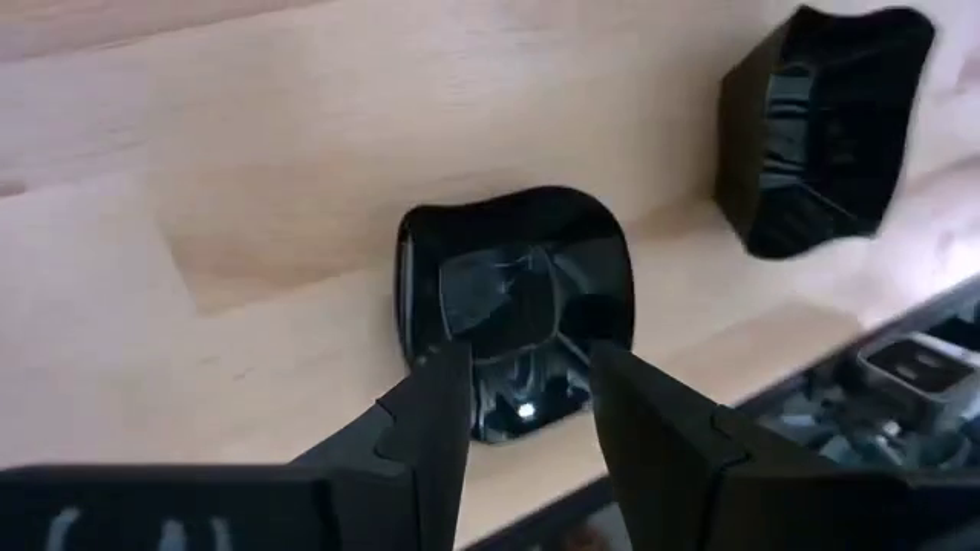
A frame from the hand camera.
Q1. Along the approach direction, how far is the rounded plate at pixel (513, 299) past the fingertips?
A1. 4.4 cm

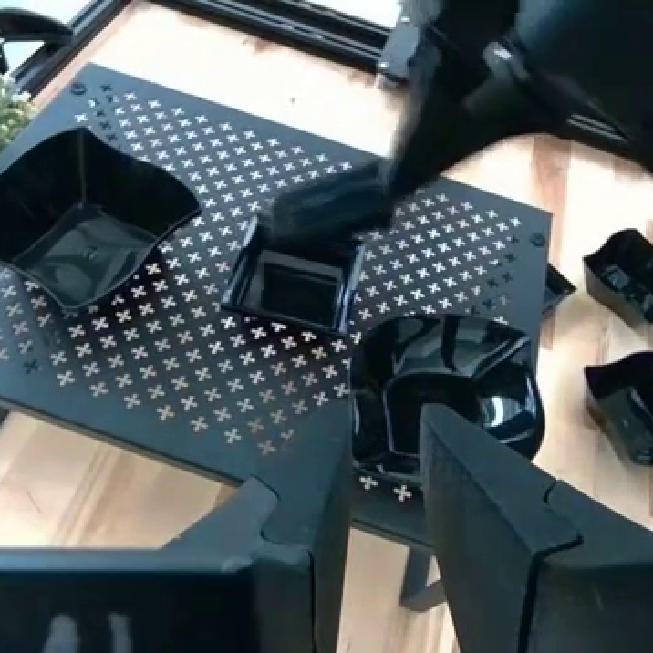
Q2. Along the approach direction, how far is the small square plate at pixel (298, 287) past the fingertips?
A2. 19.6 cm

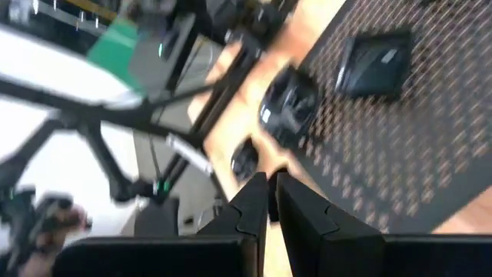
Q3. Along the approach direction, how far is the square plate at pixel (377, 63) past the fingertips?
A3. 15.3 cm

